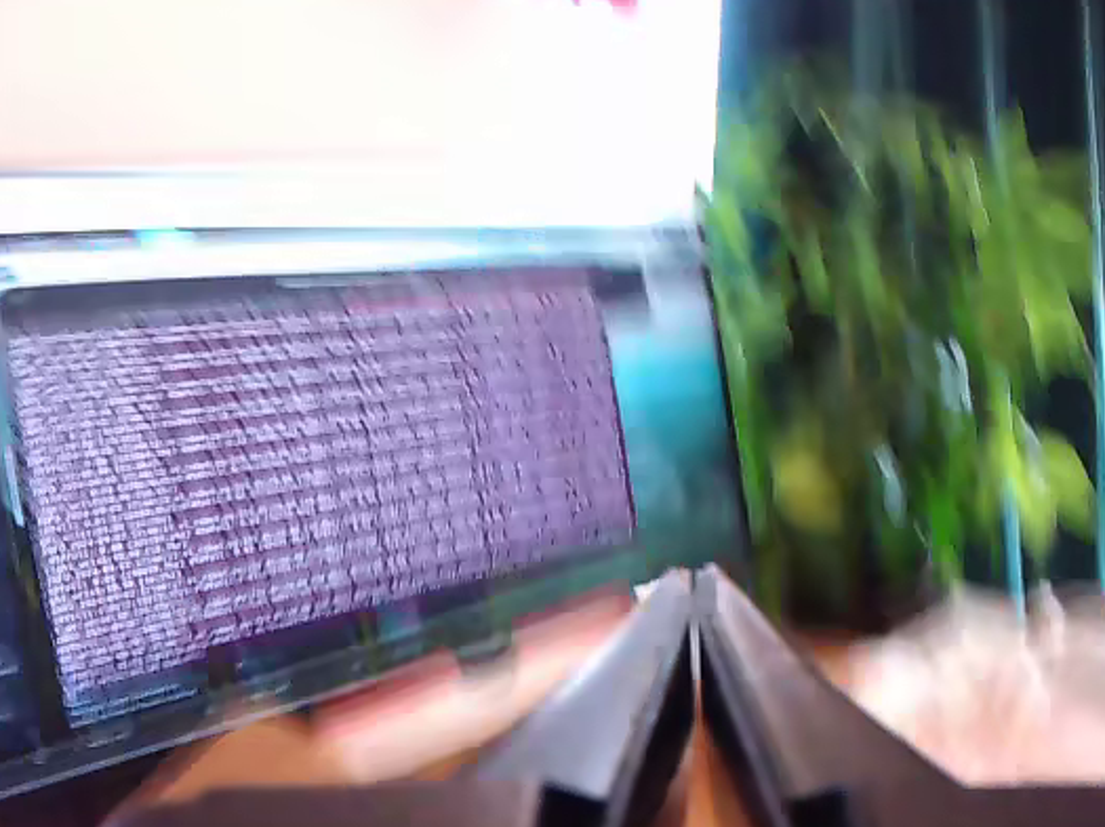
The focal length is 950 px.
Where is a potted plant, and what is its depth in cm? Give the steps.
Location: (901, 261)
Edges: (897, 102), (897, 592)
Span in pixels = 592 − 102 = 490 px
Actual span ≈ 43.6 cm
Depth = focal length × actual span / span in pixels = 950 × 43.6 / 490 = 84.5 cm
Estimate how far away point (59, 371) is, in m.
0.484
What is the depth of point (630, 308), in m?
0.698
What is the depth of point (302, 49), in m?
0.623
